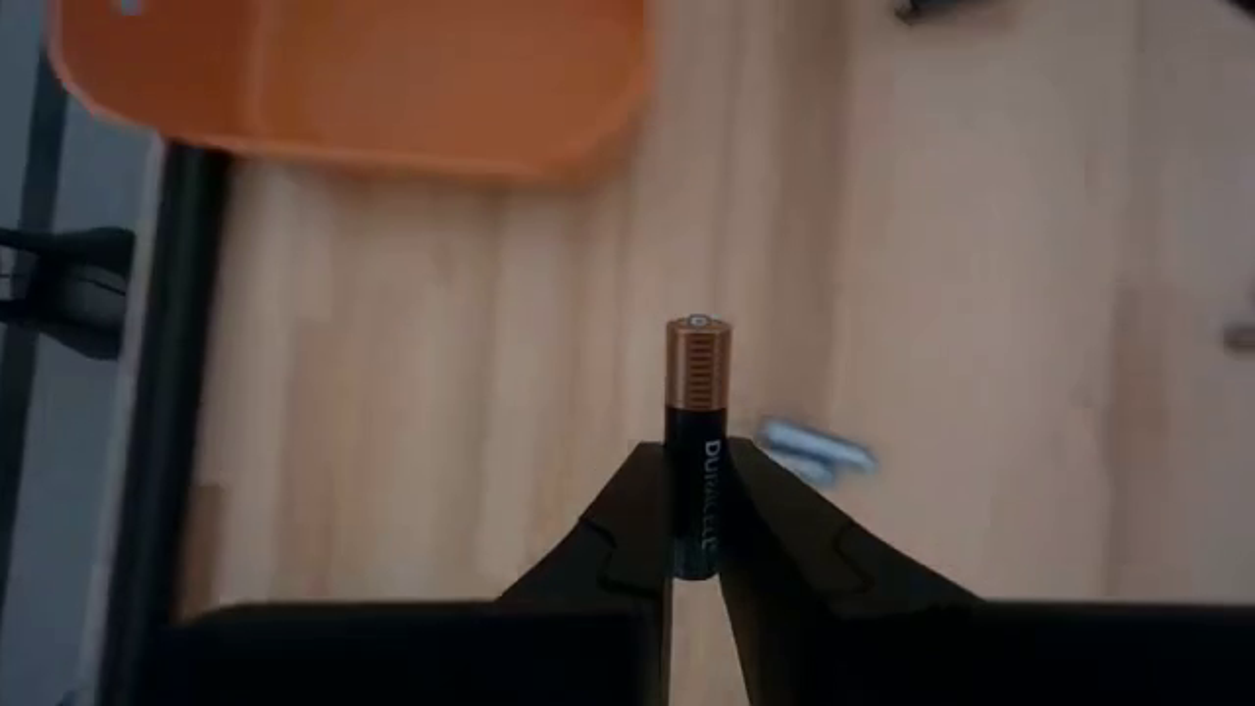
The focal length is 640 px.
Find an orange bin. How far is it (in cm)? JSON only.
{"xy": [446, 87], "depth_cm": 27.3}
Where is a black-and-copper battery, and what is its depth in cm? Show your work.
Pixel: (699, 334)
Opposite edges: (694, 579), (699, 314)
Apparent span = √((699 - 694)² + (579 - 314)²) = 265 px
Real span ≈ 4.0 cm
Depth = focal length × real span / apparent span = 640 × 4.0 / 265 = 9.7 cm
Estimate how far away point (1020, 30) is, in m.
0.26
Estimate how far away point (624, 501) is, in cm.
8.1
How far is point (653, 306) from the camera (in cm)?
26.3
